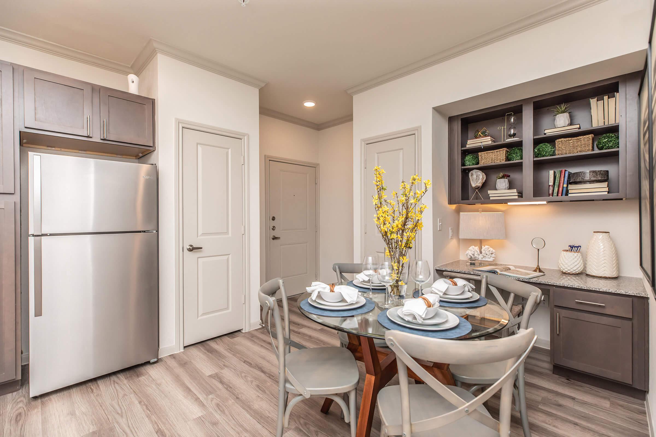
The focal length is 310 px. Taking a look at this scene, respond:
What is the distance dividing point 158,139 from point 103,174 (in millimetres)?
597

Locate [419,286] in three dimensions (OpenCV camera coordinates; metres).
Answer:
(0.53, 0.40, 1.78)

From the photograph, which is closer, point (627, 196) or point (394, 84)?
point (627, 196)

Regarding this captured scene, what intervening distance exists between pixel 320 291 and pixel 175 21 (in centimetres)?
244

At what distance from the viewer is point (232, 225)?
3.31 meters

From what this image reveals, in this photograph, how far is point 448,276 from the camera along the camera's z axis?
116 inches

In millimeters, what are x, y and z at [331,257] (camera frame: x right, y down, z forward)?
(60, 632, 4996)

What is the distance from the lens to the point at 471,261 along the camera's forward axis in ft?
10.6

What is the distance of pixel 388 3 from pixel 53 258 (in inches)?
120

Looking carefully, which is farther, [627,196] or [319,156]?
[319,156]

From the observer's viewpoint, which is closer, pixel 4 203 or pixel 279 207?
pixel 4 203

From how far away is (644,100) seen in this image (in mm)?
2010

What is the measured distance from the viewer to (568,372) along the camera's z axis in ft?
7.80

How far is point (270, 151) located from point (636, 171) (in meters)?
3.85

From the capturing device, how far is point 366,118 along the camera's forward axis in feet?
11.8

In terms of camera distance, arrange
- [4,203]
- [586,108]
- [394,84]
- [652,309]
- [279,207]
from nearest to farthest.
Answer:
[652,309]
[4,203]
[586,108]
[394,84]
[279,207]

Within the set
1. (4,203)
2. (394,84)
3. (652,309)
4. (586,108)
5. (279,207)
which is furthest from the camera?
(279,207)

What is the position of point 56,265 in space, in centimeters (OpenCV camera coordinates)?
(-194, 34, 221)

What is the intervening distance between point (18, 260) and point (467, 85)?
3.88 meters

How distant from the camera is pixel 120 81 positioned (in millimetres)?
3197

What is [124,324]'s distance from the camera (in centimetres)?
249

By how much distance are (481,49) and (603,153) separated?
1.33 metres

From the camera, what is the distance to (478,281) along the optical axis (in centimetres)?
297
